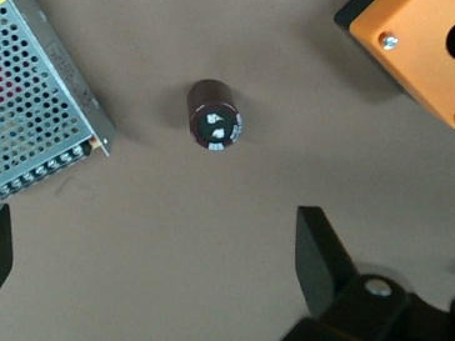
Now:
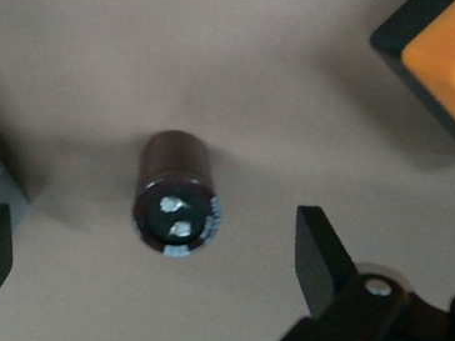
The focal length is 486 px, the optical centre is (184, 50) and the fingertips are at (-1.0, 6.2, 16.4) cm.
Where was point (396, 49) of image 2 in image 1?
[348, 24]
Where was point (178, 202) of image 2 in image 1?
[217, 117]
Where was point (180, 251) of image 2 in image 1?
[218, 147]
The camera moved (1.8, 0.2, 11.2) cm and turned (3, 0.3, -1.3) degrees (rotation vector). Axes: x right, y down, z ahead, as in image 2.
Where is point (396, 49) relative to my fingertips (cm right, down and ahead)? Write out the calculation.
Same point in image 1: (348, 24)
Lens distortion: small
Corrected for the turn = (348, 24) rotated by (-3, -0.3, 1.3) degrees = (345, 53)
Shift in x = 345 - 396 = -51 px
Pixels from centre = 345 - 184 = 161 px
Depth = (focal length * move right - pixels from centre * move ahead) / shift = (486 * 1.8 - 161 * 11.2) / (-51) = (874.8 - 1803.2) / (-51) = -928.4 / (-51) = 18.2 cm
Right of the camera = (x - centre x) * depth / focal length = (396 - 184) * 18.2 / 486 = 7.9 cm
Down from the camera = (y - centre y) * depth / focal length = (49 - 50) * 18.2 / 486 = 0.0 cm
From the fingertips = (right, down, depth) - fingertips = (7.9, 0.0, 18.2) - (-1.0, 6.2, 16.4) = (8.9, -6.2, 1.8) cm
Would the fingertips close on that exact spot? no
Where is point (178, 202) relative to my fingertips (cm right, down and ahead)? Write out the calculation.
Same point in image 1: (217, 117)
Lens distortion: small
Corrected for the turn = (217, 117) rotated by (-3, -0.3, 1.3) degrees = (213, 144)
Shift in y = 144 - 202 = -58 px
Pixels from centre = 144 - 50 = 94 px
Depth = (focal length * move down - pixels from centre * move ahead) / shift = (486 * 0.2 - 94 * 11.2) / (-58) = (97.2 - 1052.8) / (-58) = -955.6 / (-58) = 16.5 cm
Right of the camera = (x - centre x) * depth / focal length = (178 - 184) * 16.5 / 486 = -0.2 cm
Down from the camera = (y - centre y) * depth / focal length = (202 - 50) * 16.5 / 486 = 5.2 cm
From the fingertips = (right, down, depth) - fingertips = (-0.2, 5.2, 16.5) - (-1.0, 6.2, 16.4) = (0.8, -1.0, 0.1) cm
Would the fingertips close on that exact spot? maybe
